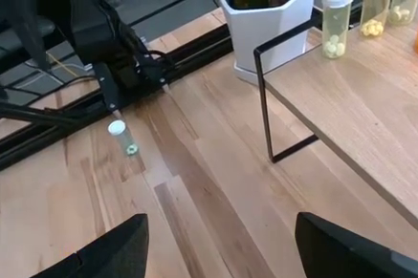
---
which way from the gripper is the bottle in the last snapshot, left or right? Right
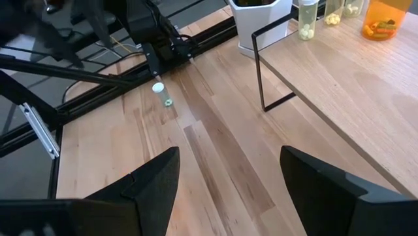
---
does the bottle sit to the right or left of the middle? Right
